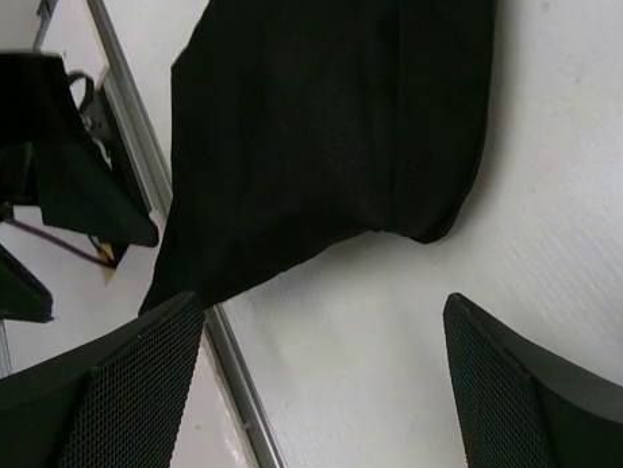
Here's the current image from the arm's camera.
What's the depth to the clothing at pixel column 330, row 88? Answer: 9.6 inches
The surface at column 368, row 456: less than 22 inches from camera? Answer: Yes
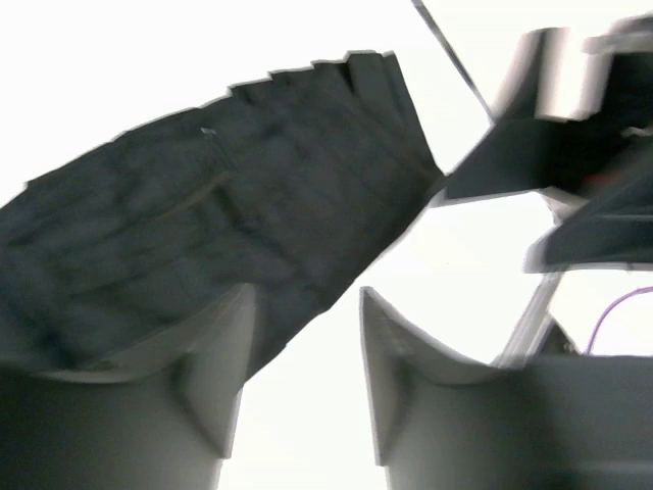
What's the depth to the surface at column 225, row 146? Answer: 13.9 inches
The clothing at pixel column 205, row 224: less than 22 inches from camera? Answer: Yes
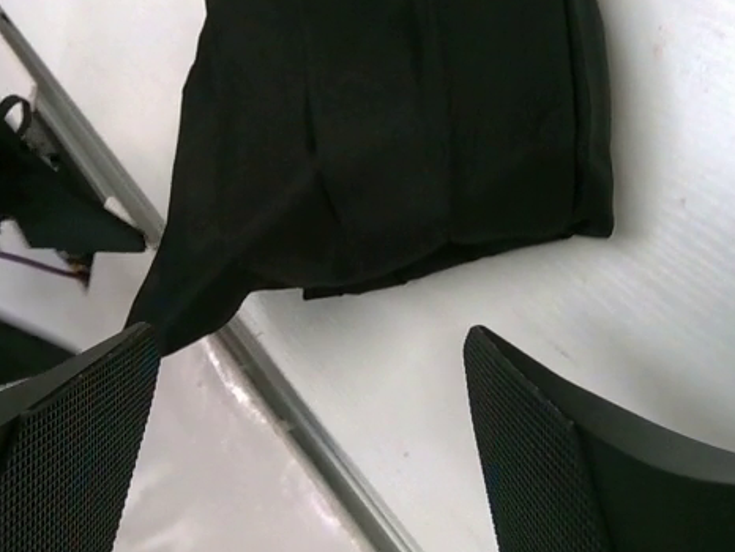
What's the depth to the clothing at pixel column 396, row 87? Answer: 9.0 inches
The surface at column 499, row 108: less than 4.9 inches from camera? Answer: No
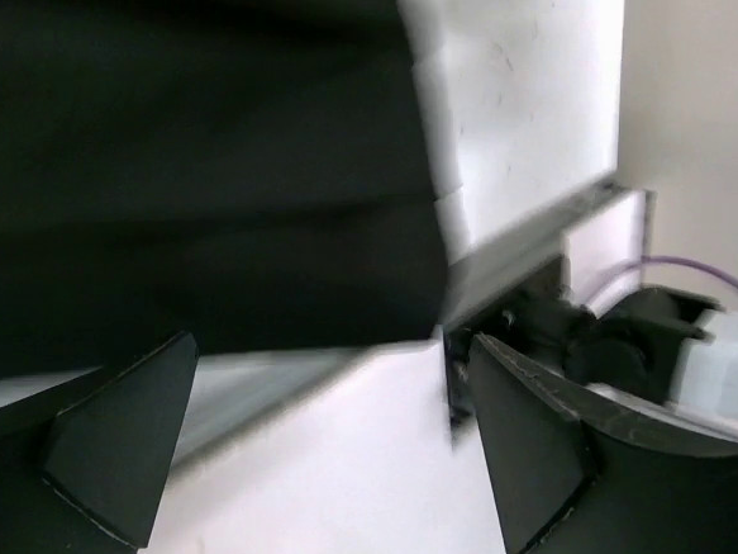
What's the depth to the surface at column 576, row 17? Answer: 17.4 inches
The surface at column 660, row 9: less than 29 inches from camera? Answer: Yes
